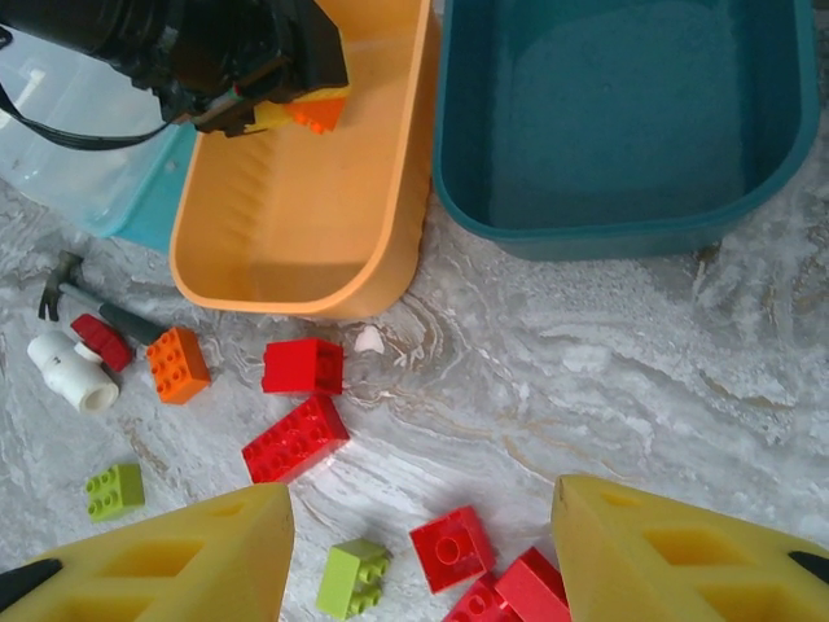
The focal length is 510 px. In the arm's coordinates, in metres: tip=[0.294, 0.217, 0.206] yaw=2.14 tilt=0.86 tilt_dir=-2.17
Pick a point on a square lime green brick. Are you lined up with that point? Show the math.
Square lime green brick: at (358, 563)
Spot straight below the gripper: (576, 490)
Offset right in the image ≈ -0.108 m
Offset up in the image ≈ -0.034 m
Image right, in the arm's axes = (cos(yaw), sin(yaw)) = (cos(2.14), sin(2.14)) = (-0.539, 0.842)
Image up, in the arm's axes = (-sin(yaw), cos(yaw)) = (-0.842, -0.539)
Move = offset right × image right + offset up × image up = -0.108 × (-0.539, 0.842) + (-0.034) × (-0.842, -0.539) = (0.087, -0.073) m
Goal = tip + move = (0.294, 0.217) + (0.087, -0.073) = (0.381, 0.144) m
Length of the move = √(0.087² + (-0.073)²) = 0.114 m
Lined up (within 0.02 m)? 0.114 ≥ 0.02, so no
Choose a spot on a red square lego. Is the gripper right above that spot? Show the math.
Red square lego: at (454, 547)
Spot straight below the gripper: (576, 490)
Offset right in the image ≈ -0.059 m
Offset up in the image ≈ -0.026 m
Image right, in the arm's axes = (cos(yaw), sin(yaw)) = (cos(2.14), sin(2.14)) = (-0.539, 0.842)
Image up, in the arm's axes = (-sin(yaw), cos(yaw)) = (-0.842, -0.539)
Move = offset right × image right + offset up × image up = -0.059 × (-0.539, 0.842) + (-0.026) × (-0.842, -0.539) = (0.054, -0.036) m
Goal = tip + move = (0.294, 0.217) + (0.054, -0.036) = (0.348, 0.181) m
Length of the move = √(0.054² + (-0.036)²) = 0.065 m
Lined up (within 0.02 m)? 0.065 ≥ 0.02, so no
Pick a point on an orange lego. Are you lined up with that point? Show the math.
Orange lego: at (179, 369)
Spot straight below the gripper: (576, 490)
Offset right in the image ≈ -0.256 m
Offset up in the image ≈ 0.083 m
Image right, in the arm's axes = (cos(yaw), sin(yaw)) = (cos(2.14), sin(2.14)) = (-0.539, 0.842)
Image up, in the arm's axes = (-sin(yaw), cos(yaw)) = (-0.842, -0.539)
Move = offset right × image right + offset up × image up = -0.256 × (-0.539, 0.842) + 0.083 × (-0.842, -0.539) = (0.068, -0.260) m
Goal = tip + move = (0.294, 0.217) + (0.068, -0.260) = (0.362, -0.043) m
Length of the move = √(0.068² + (-0.260)²) = 0.269 m
Lined up (within 0.02 m)? 0.269 ≥ 0.02, so no
